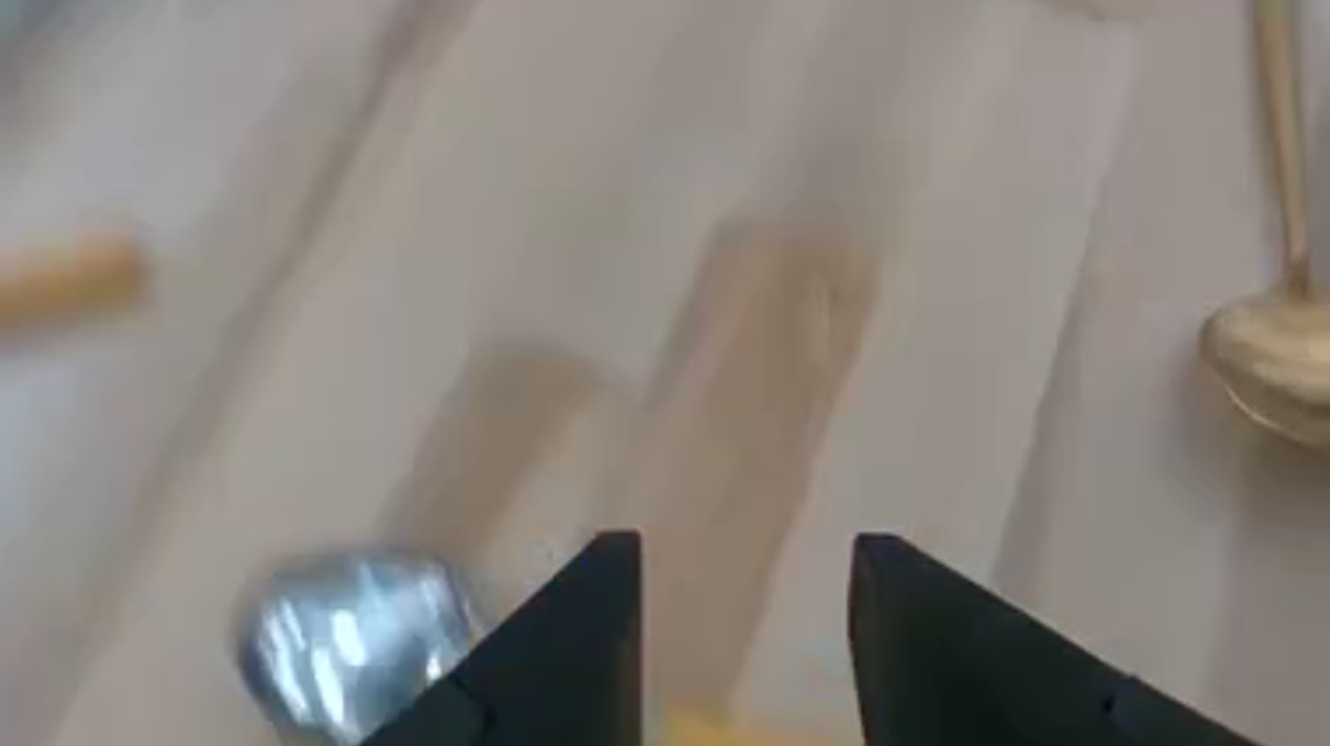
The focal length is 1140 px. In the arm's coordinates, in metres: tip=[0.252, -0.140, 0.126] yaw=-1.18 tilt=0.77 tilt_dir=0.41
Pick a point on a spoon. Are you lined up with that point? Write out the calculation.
Spoon: pixel (1324, 376)
Going straight down, the gripper lands at: (712, 743)
Error right in the picture ≈ 0.136 m
Error up in the picture ≈ 0.075 m
Picture right, in the arm's axes = (cos(yaw), sin(yaw)) = (cos(-1.18), sin(-1.18)) = (0.381, -0.925)
Picture up, in the arm's axes = (-sin(yaw), cos(yaw)) = (0.925, 0.381)
Move = error right × picture right + error up × picture up = 0.136 × (0.381, -0.925) + 0.075 × (0.925, 0.381) = (0.121, -0.097) m
Target = tip + move = (0.252, -0.140) + (0.121, -0.097) = (0.373, -0.237) m
Length of the move = √(0.121² + (-0.097)²) = 0.155 m
Lined up (within 0.02 m)? 0.155 ≥ 0.02, so no
